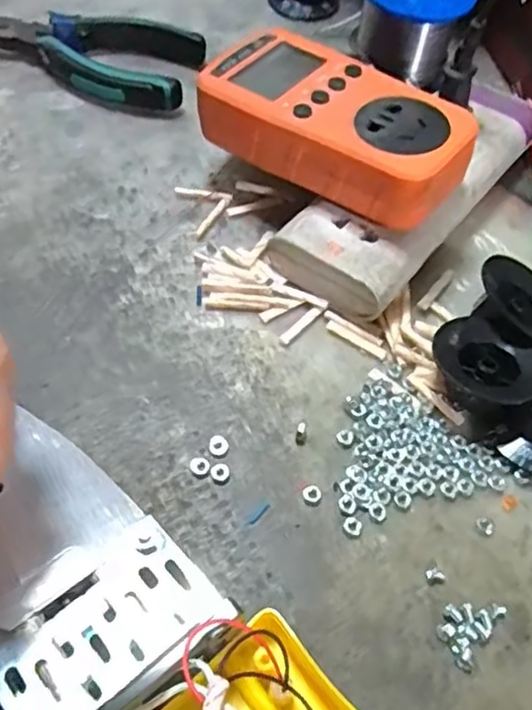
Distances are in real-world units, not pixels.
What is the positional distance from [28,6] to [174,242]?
235 mm

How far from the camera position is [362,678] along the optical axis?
0.22m

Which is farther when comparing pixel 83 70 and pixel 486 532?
pixel 83 70

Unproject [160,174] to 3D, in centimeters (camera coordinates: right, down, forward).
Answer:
(-5.7, -9.8, 35.3)

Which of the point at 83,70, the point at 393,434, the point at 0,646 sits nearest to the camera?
the point at 0,646

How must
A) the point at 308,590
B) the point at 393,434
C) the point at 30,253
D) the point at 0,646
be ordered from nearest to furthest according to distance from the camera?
the point at 0,646 → the point at 308,590 → the point at 393,434 → the point at 30,253

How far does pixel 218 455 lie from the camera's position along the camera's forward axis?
0.26 metres

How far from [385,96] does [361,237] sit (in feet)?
0.22

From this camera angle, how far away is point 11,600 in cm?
20.7

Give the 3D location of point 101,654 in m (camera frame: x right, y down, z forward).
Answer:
(-0.051, 0.093, 0.197)

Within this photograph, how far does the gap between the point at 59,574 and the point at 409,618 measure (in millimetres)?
126

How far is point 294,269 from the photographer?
1.006 feet

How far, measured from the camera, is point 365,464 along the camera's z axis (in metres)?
0.26

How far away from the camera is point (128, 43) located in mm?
402

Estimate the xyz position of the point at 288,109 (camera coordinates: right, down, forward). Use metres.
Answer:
(0.010, -0.111, 0.294)

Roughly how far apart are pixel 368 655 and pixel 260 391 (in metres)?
0.11

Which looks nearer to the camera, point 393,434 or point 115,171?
point 393,434

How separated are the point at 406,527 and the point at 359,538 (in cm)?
2.0

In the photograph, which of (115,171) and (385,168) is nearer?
(385,168)

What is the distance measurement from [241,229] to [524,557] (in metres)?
0.20

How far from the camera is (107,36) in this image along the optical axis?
1.309 feet

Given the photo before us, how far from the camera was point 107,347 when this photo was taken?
0.29 meters

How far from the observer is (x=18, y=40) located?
1.273 ft
